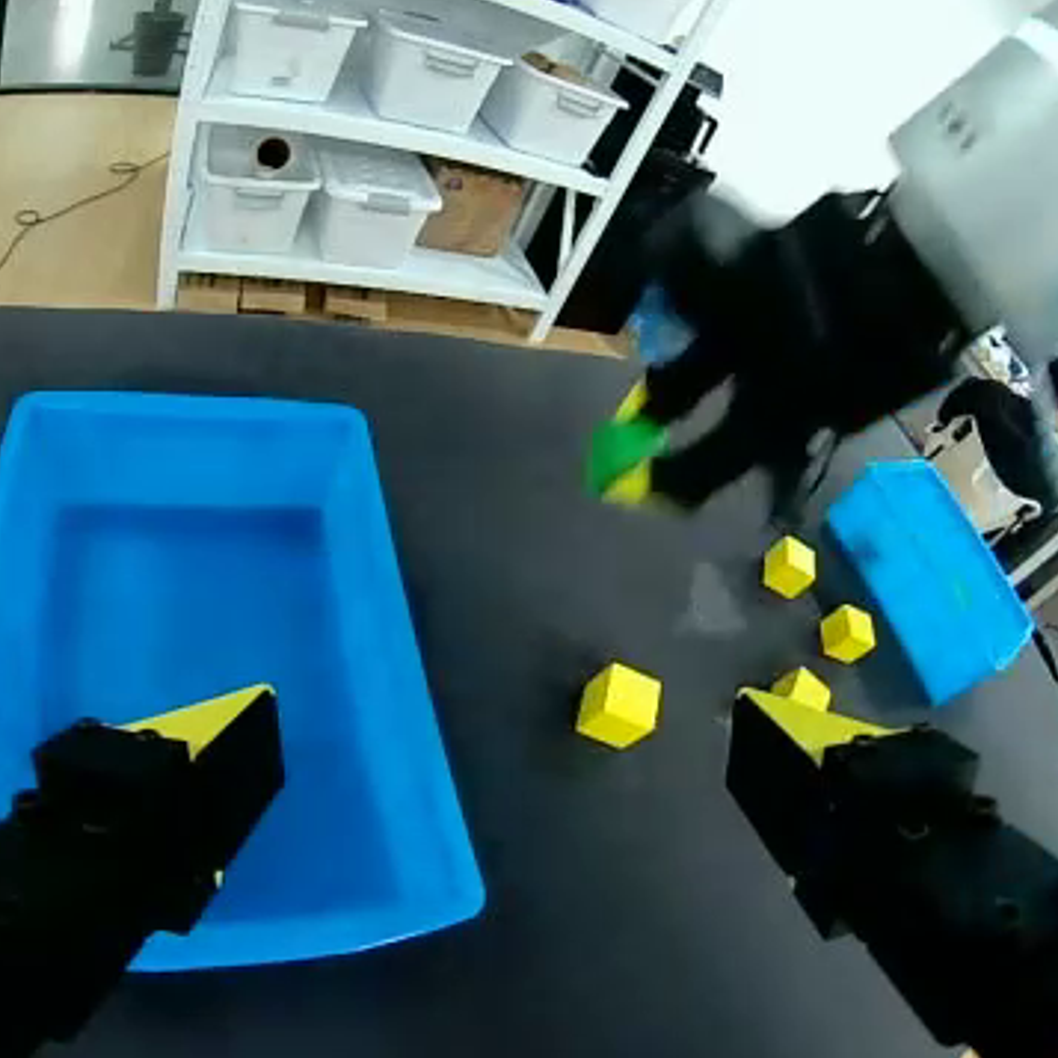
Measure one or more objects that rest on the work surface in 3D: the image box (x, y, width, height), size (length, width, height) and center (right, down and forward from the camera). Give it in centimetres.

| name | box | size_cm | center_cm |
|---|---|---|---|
| yellow cube | [575, 664, 86, 86] | [3.6, 3.1, 2.9] | [4.4, 9.5, 31.3] |

